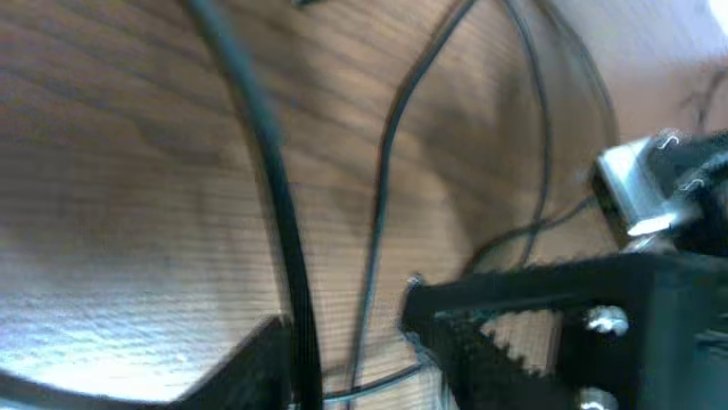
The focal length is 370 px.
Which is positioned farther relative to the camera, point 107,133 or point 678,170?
point 678,170

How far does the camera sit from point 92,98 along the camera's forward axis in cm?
11.7

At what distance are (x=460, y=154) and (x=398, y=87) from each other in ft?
0.190

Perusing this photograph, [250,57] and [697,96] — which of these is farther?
[697,96]

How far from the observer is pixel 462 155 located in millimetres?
222

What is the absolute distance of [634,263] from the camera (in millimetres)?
94

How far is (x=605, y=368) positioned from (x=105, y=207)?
15.5cm

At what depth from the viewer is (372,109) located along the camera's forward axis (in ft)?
0.594

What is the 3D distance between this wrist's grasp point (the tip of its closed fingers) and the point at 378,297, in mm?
96

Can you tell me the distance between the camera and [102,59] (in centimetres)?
11.8

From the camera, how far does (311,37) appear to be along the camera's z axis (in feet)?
0.524

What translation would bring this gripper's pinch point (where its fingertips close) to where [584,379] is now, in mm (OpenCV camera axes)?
(59, 13, 3)

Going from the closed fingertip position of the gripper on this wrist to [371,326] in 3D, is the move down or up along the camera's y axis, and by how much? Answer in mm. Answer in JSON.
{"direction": "down", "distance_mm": 28}

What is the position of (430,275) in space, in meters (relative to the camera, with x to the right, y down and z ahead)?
(0.036, 0.040, 0.212)

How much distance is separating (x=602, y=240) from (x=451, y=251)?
0.210 metres

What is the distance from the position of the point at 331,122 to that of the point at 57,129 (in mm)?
98

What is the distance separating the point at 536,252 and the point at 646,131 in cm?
23.9

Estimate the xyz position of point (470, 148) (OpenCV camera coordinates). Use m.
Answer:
(0.063, -0.035, 0.225)

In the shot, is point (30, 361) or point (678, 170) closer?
point (30, 361)

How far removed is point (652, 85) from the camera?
0.397 metres

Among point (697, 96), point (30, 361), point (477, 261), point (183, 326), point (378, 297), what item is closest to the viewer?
point (30, 361)

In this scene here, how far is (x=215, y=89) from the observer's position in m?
0.138

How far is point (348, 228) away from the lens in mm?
177

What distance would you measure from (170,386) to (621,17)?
444 mm

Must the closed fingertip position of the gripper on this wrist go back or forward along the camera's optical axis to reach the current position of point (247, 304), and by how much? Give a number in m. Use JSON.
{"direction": "forward", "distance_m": 0.055}

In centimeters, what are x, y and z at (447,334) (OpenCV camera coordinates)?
(1.9, 3.0, 8.7)

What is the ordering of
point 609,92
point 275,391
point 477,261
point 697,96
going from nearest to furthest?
point 275,391, point 477,261, point 609,92, point 697,96
